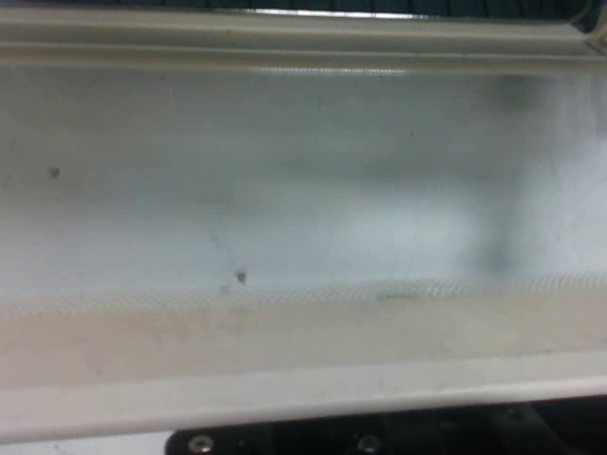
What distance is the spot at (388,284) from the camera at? 33.7 centimetres
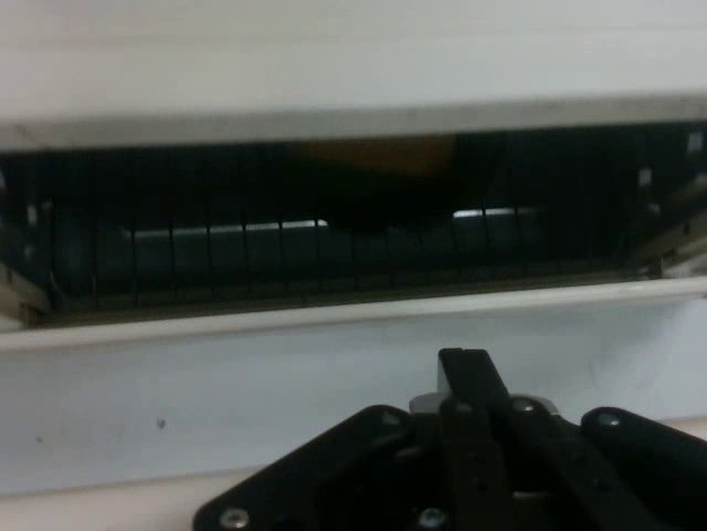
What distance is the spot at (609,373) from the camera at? 49.0 centimetres
